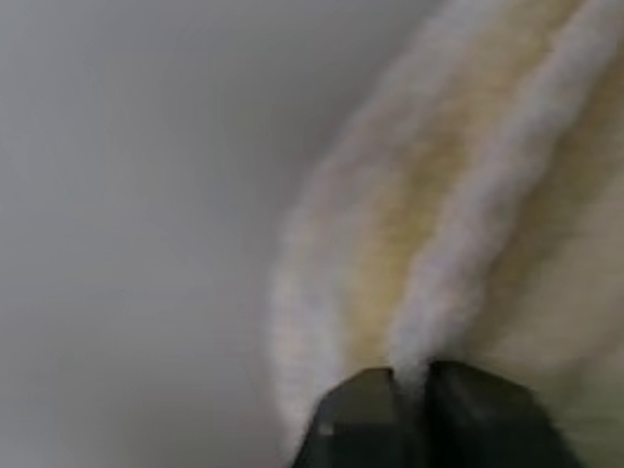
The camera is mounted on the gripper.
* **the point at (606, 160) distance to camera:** 3.9 inches
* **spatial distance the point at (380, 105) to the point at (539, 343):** 1.4 inches
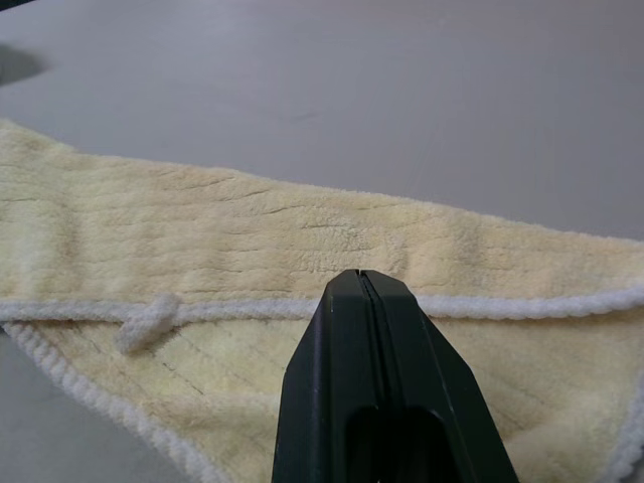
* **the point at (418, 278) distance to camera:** 6.5 inches
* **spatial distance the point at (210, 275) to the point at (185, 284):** 0.5 inches
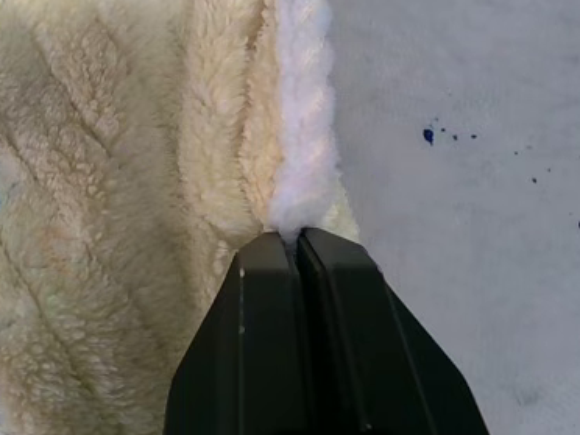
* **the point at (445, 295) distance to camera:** 4.8 inches
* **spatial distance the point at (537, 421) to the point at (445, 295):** 1.1 inches
